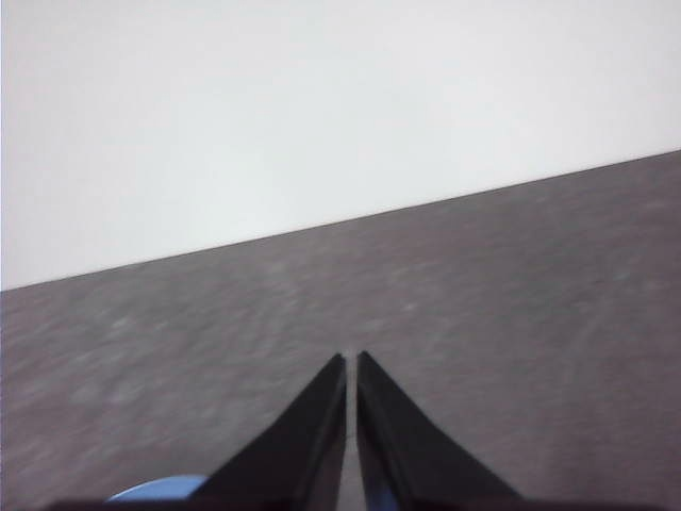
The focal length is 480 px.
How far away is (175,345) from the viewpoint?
0.57 m

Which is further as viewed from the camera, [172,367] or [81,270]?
[81,270]

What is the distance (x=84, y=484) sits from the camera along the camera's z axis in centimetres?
41.4

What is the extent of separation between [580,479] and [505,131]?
1.662 feet

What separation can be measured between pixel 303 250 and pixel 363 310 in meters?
0.21

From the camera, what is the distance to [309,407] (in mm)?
92

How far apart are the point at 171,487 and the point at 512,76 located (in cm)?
62.3

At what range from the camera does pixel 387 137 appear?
0.71 metres

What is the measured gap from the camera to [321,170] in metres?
0.75

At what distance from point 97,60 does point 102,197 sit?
0.725ft

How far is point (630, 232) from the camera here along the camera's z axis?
1.759ft

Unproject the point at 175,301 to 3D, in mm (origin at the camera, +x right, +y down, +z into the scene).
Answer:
(-245, 67, 678)

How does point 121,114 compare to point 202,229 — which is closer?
point 121,114

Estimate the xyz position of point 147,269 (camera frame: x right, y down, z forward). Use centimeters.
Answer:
(-34.1, 2.7, 81.5)

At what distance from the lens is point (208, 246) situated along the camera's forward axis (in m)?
0.83

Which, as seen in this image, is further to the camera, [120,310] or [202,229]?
[202,229]

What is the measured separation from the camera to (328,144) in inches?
28.67
